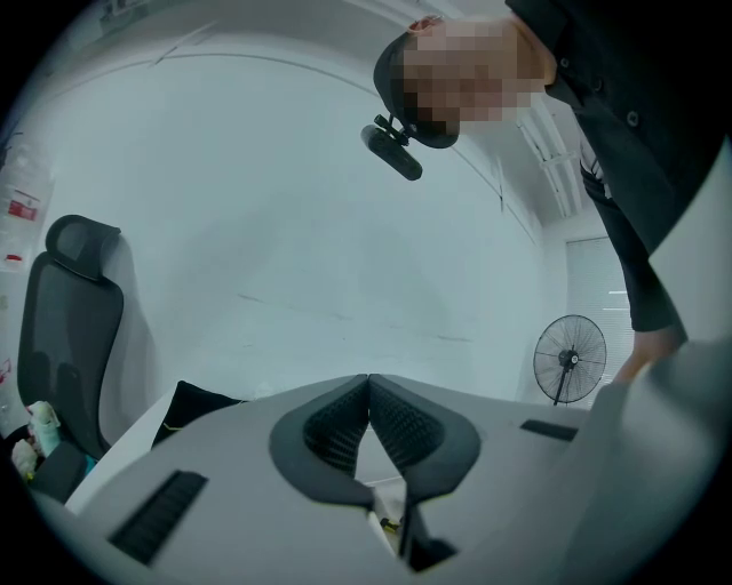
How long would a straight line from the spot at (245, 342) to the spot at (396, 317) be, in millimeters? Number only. 479
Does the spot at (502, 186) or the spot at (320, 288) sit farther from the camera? spot at (502, 186)
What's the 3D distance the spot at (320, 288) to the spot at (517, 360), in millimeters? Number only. 1786
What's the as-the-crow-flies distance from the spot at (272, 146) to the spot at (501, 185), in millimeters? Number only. 1541
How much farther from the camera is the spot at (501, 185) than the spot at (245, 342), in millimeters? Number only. 628
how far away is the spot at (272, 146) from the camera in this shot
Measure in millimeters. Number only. 404
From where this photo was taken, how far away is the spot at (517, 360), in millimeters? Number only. 1210
